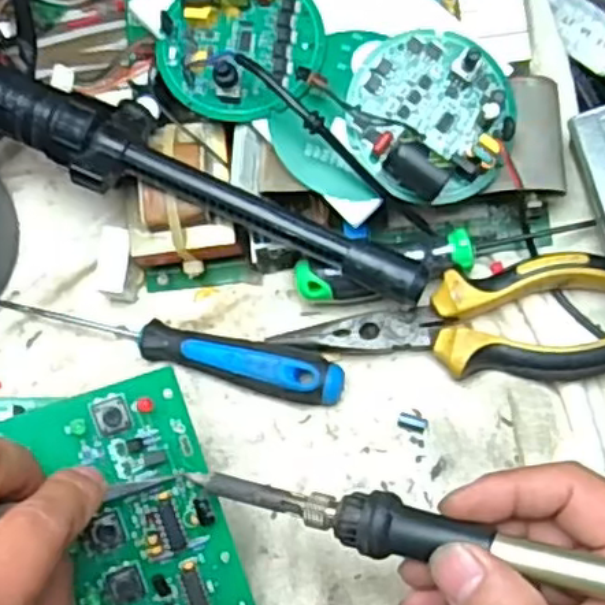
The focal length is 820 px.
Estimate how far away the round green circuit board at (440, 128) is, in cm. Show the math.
Edge pixels: (429, 29), (430, 206)
Actual size ≈ 7.4 cm
Apparent size = sqrt((430 - 429)^2 + (206 - 29)^2) = 177 px
Distance = focal length * actual size / apparent size = 820 * 7.4 / 177 = 34.3 cm
